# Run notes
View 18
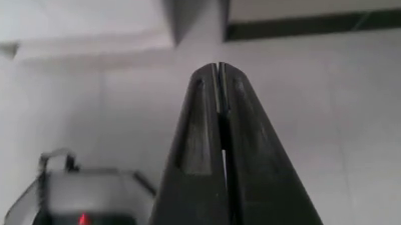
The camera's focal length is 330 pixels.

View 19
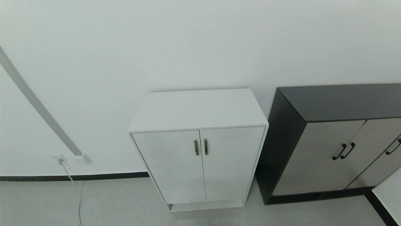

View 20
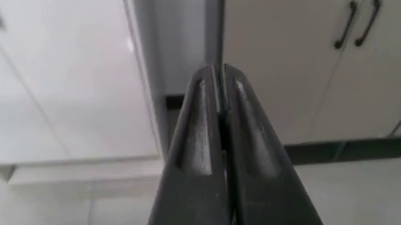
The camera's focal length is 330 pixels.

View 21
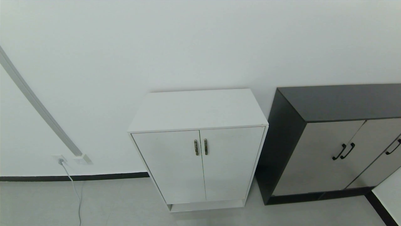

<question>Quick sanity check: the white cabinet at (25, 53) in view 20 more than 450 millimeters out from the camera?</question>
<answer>Yes</answer>
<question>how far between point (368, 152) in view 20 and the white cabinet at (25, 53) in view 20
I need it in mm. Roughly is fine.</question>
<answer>Approx. 1181 millimeters</answer>
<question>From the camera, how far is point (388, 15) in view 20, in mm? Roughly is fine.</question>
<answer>Approx. 743 millimeters</answer>
